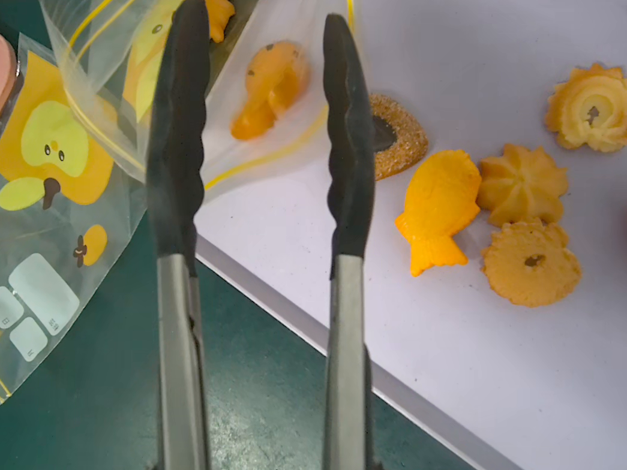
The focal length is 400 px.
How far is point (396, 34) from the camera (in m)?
0.24
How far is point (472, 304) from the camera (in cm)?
21.4
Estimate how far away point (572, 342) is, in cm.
19.8
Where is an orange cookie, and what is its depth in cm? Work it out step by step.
Location: (273, 87)
Edges: (245, 85), (295, 100)
Span in pixels = √((295 − 245)² + (100 − 85)²) = 52 px
Real span ≈ 3.5 cm
Distance = focal length × real span / span in pixels = 400 × 3.5 / 52 = 26.9 cm
